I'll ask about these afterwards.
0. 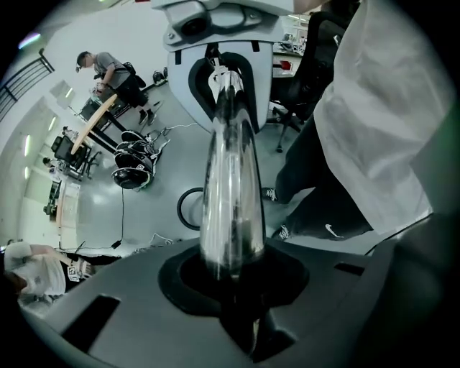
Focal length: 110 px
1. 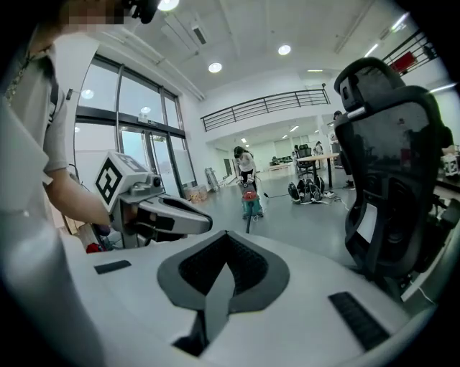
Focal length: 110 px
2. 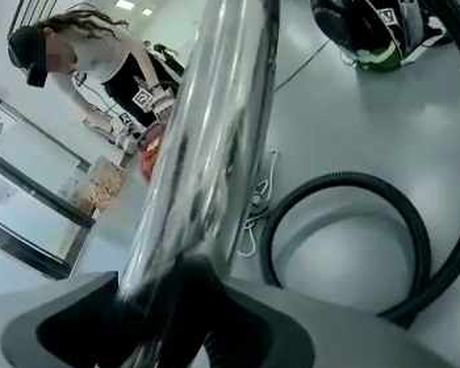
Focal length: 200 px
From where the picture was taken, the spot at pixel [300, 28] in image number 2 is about 151 cm away.
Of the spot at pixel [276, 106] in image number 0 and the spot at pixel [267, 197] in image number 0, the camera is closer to the spot at pixel [267, 197] in image number 0.
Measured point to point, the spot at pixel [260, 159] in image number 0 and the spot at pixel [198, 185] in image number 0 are 66 cm apart.
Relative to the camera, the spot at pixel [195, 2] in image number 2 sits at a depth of 498 cm.
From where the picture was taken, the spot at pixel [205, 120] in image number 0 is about 11 cm away.
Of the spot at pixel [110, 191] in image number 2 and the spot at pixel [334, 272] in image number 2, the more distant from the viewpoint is the spot at pixel [110, 191] in image number 2.
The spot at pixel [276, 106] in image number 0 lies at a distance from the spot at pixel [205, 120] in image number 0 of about 168 cm.
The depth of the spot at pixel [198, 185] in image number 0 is 101 cm.
